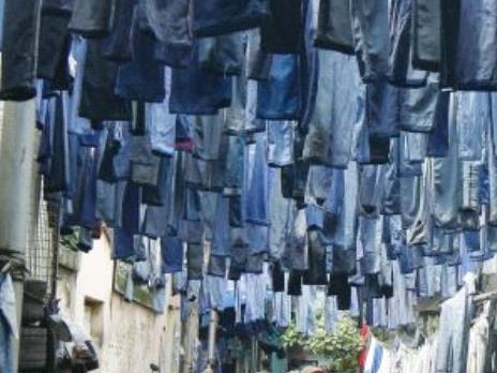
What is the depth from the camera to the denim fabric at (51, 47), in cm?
535.2
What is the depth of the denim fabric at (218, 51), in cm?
534.0
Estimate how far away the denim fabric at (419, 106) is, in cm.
623.4
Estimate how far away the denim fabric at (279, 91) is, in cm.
584.8
